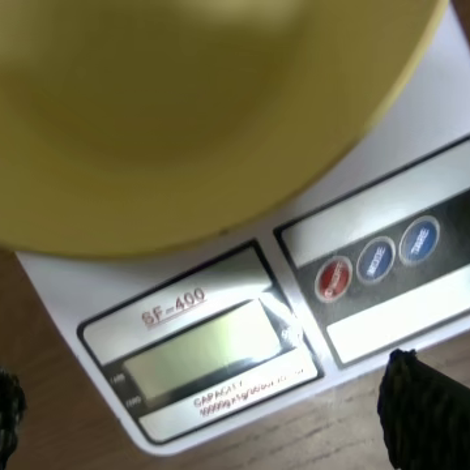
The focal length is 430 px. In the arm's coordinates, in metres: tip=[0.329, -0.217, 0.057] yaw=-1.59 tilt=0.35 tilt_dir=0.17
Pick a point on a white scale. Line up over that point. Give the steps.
White scale: pixel (216, 330)
Going straight down, the gripper lands at: (206, 321)
Offset right in the image ≈ 0.003 m
Offset up in the image ≈ -0.003 m
Image right, in the arm's axes = (cos(yaw), sin(yaw)) = (cos(-1.59), sin(-1.59)) = (-0.019, -1.000)
Image up, in the arm's axes = (-sin(yaw), cos(yaw)) = (1.000, -0.019)
Move = offset right × image right + offset up × image up = 0.003 × (-0.019, -1.000) + (-0.003) × (1.000, -0.019) = (-0.003, -0.003) m
Goal = tip + move = (0.329, -0.217) + (-0.003, -0.003) = (0.326, -0.220) m
Distance to move = √((-0.003)² + (-0.003)²) = 0.004 m
Lined up before the move (within 0.02 m)? 0.004 < 0.02, so yes
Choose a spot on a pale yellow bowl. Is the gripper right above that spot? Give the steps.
Pale yellow bowl: pixel (94, 128)
Going straight down, the gripper lands at: (206, 321)
Offset right in the image ≈ -0.030 m
Offset up in the image ≈ 0.060 m
Image right, in the arm's axes = (cos(yaw), sin(yaw)) = (cos(-1.59), sin(-1.59)) = (-0.019, -1.000)
Image up, in the arm's axes = (-sin(yaw), cos(yaw)) = (1.000, -0.019)
Move = offset right × image right + offset up × image up = -0.030 × (-0.019, -1.000) + 0.060 × (1.000, -0.019) = (0.061, 0.029) m
Goal = tip + move = (0.329, -0.217) + (0.061, 0.029) = (0.390, -0.188) m
Distance to move = √(0.061² + 0.029²) = 0.068 m
Lined up (within 0.02 m)? 0.068 ≥ 0.02, so no
